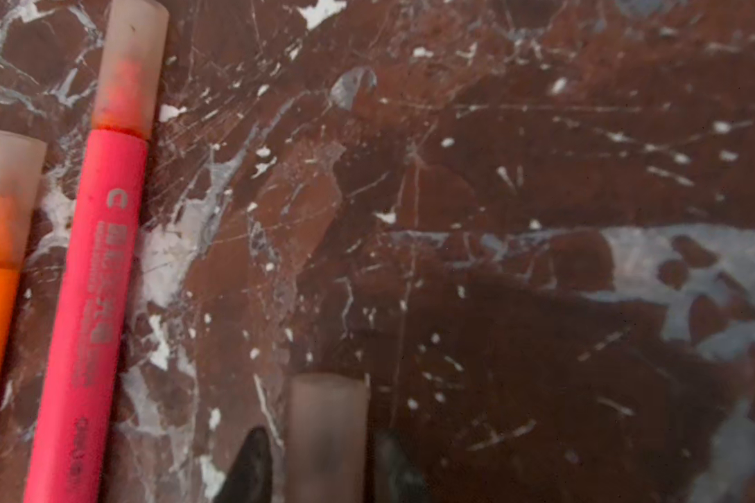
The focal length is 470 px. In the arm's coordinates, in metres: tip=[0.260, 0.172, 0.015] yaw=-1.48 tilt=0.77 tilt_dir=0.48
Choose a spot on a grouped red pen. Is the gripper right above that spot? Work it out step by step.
Grouped red pen: at (91, 312)
Going straight down, the gripper lands at: (309, 449)
Gap right in the picture ≈ -0.054 m
Gap up in the picture ≈ 0.026 m
Picture right, in the arm's axes = (cos(yaw), sin(yaw)) = (cos(-1.48), sin(-1.48)) = (0.091, -0.996)
Picture up, in the arm's axes = (-sin(yaw), cos(yaw)) = (0.996, 0.091)
Move = gap right · picture right + gap up · picture up = -0.054 · (0.091, -0.996) + 0.026 · (0.996, 0.091) = (0.021, 0.056) m
Target = tip + move = (0.260, 0.172) + (0.021, 0.056) = (0.281, 0.228) m
Length of the move = √(0.021² + 0.056²) = 0.060 m
Lined up (within 0.02 m)? 0.060 ≥ 0.02, so no
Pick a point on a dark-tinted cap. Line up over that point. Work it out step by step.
Dark-tinted cap: at (326, 454)
Going straight down, the gripper lands at: (309, 449)
Gap right in the picture ≈ 0.004 m
Gap up in the picture ≈ 0.000 m
Picture right, in the arm's axes = (cos(yaw), sin(yaw)) = (cos(-1.48), sin(-1.48)) = (0.091, -0.996)
Picture up, in the arm's axes = (-sin(yaw), cos(yaw)) = (0.996, 0.091)
Move = gap right · picture right + gap up · picture up = 0.004 · (0.091, -0.996) + 0.000 · (0.996, 0.091) = (0.000, -0.004) m
Target = tip + move = (0.260, 0.172) + (0.000, -0.004) = (0.260, 0.168) m
Length of the move = √(0.000² + (-0.004)²) = 0.004 m
Lined up to begin with (within 0.02 m)? 0.004 < 0.02, so yes
